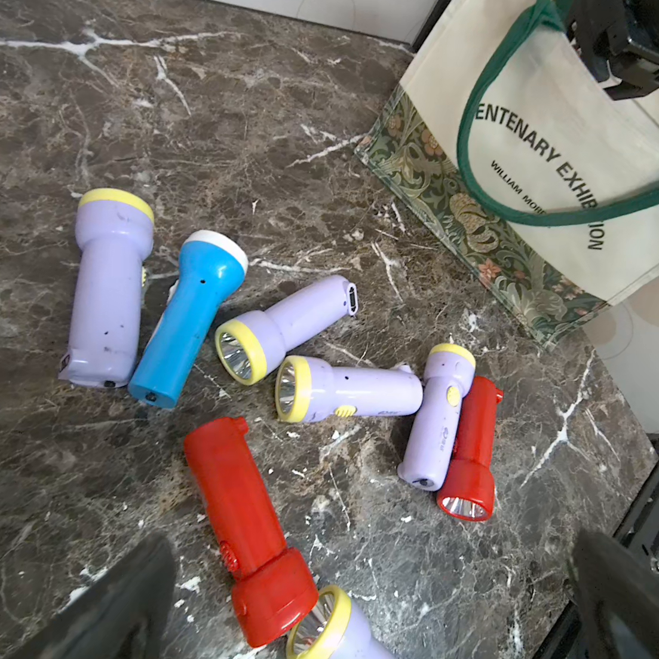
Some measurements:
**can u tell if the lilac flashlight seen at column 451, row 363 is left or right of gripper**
Right

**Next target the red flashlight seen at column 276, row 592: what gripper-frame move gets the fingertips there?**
5.3 cm to the left; 13.6 cm down; 7.6 cm forward

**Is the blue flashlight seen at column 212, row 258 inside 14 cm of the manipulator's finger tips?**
No

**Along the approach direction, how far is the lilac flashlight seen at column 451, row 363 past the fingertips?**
24.8 cm

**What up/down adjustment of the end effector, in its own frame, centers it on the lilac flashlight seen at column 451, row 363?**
10.2 cm down

